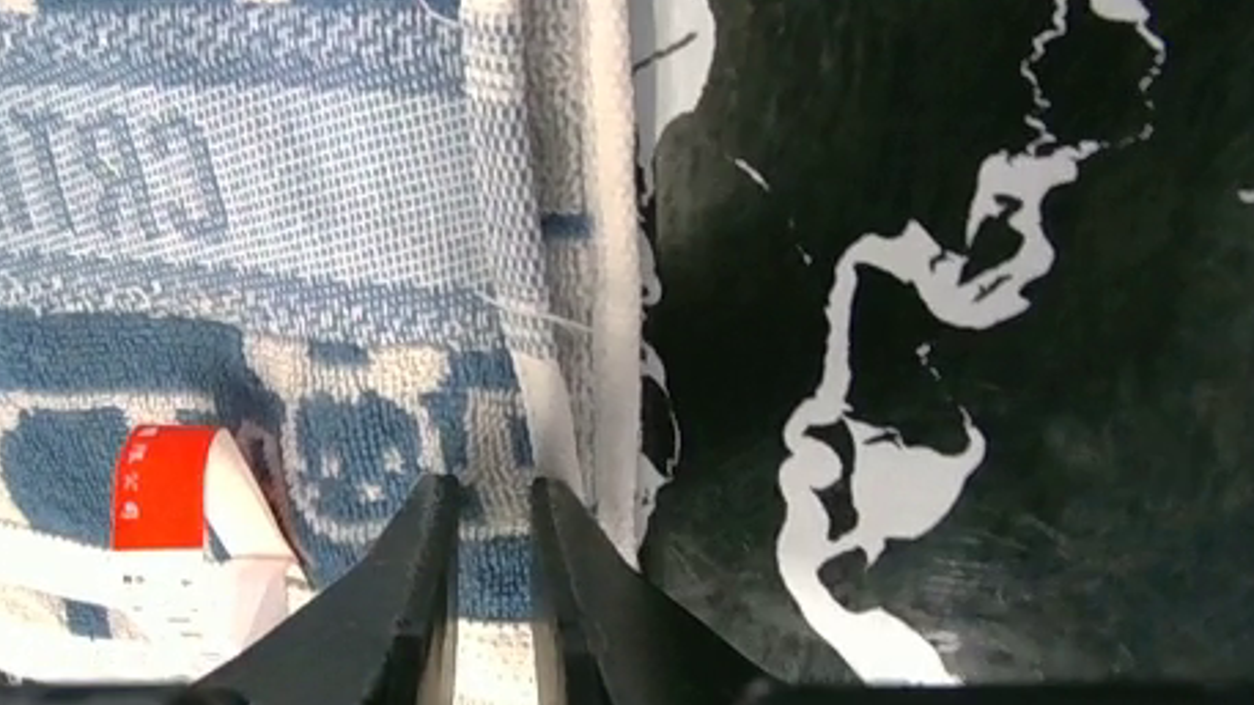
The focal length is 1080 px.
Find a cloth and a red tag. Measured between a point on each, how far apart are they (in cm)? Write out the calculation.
Cloth: pixel (94, 80), depth ≈ 14.3 cm
Red tag: pixel (160, 464), depth ≈ 14.9 cm
Difference in the image plane ≈ 5.2 cm
Depth difference = 14.9 − 14.3 = 0.6 cm
Total distance = √(difference in the image plane² + depth difference²) = √(5.2² + 0.6²) = 5.2 cm
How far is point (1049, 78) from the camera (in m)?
0.107
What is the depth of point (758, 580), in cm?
14.7
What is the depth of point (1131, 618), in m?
0.128
